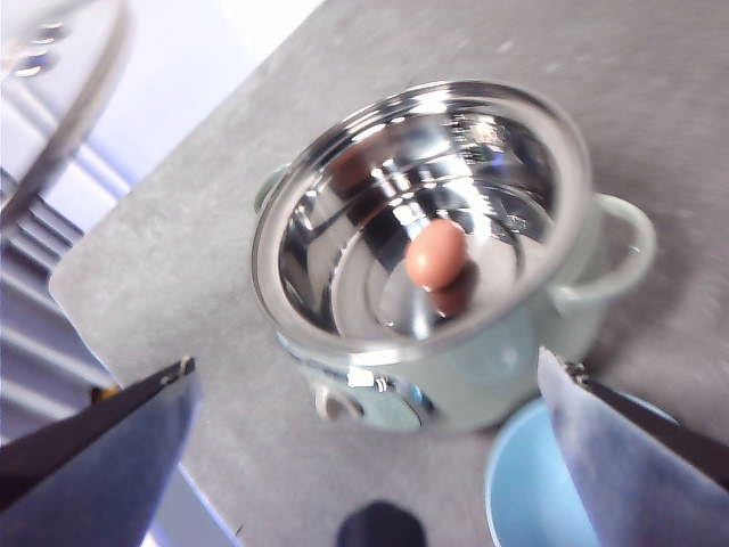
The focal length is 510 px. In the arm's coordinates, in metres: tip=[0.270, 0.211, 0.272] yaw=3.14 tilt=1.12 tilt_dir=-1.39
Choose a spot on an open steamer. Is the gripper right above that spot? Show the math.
Open steamer: at (457, 366)
Spot straight below the gripper: below the picture
Gap right in the picture ≈ -0.002 m
Gap up in the picture ≈ 0.080 m
Picture right, in the arm's axes = (cos(yaw), sin(yaw)) = (cos(3.14), sin(3.14)) = (-1.000, 0.002)
Picture up, in the arm's axes = (-sin(yaw), cos(yaw)) = (-0.002, -1.000)
Move = gap right × picture right + gap up × picture up = -0.002 × (-1.000, 0.002) + 0.080 × (-0.002, -1.000) = (0.002, -0.080) m
Target = tip + move = (0.270, 0.211) + (0.002, -0.080) = (0.272, 0.131) m
Distance to move = √(0.002² + (-0.080)²) = 0.080 m
Lined up (within 0.02 m)? 0.080 ≥ 0.02, so no
